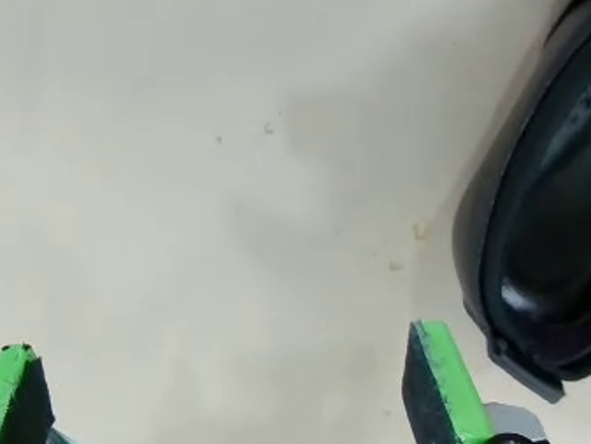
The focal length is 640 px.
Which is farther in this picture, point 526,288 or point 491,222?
point 526,288

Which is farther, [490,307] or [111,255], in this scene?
[111,255]

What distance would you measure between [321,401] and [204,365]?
0.07m

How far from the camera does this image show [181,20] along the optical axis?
0.856 ft

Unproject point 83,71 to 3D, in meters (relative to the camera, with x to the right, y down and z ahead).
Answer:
(-0.101, -0.073, 0.287)

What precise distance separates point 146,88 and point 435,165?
0.13m

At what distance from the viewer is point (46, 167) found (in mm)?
320

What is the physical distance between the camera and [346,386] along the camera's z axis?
32.2cm

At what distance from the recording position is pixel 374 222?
27.6 cm

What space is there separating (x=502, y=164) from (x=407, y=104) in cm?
8.6

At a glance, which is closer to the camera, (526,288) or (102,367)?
(526,288)

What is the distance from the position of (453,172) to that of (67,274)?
0.22m

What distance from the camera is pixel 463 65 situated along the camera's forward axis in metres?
0.23

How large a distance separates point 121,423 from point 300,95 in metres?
0.26

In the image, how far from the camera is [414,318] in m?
0.29

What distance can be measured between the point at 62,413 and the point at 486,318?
341 mm

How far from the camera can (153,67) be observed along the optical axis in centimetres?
27.5

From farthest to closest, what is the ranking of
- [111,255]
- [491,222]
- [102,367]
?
[102,367], [111,255], [491,222]

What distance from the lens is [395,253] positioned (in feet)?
0.92

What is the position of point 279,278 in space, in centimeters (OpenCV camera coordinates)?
(-0.7, 2.7, 30.5)

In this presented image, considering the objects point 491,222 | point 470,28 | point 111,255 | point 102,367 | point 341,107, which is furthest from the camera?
point 102,367

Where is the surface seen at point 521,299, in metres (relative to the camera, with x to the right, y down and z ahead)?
(0.077, 0.026, 0.206)

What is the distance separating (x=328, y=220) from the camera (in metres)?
0.28
